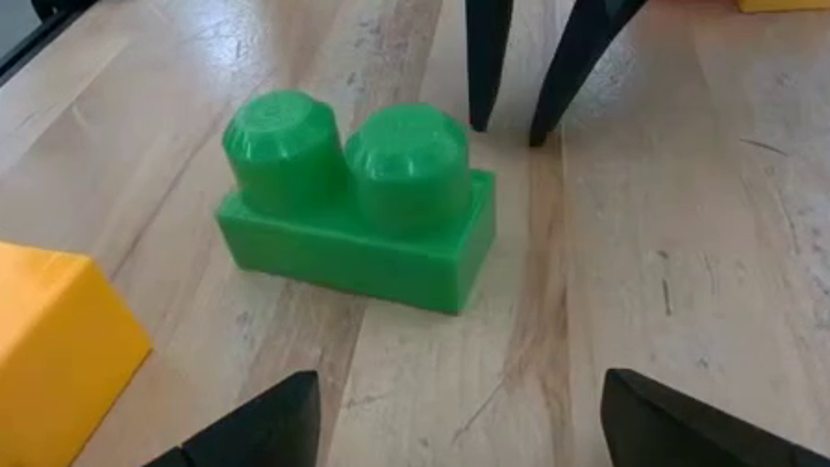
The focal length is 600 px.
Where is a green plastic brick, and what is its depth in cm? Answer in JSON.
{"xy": [364, 219], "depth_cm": 13.7}
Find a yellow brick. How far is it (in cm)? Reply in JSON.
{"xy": [13, 351], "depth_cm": 11.0}
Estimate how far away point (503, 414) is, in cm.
12.2
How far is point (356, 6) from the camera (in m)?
0.266
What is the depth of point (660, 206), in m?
0.157
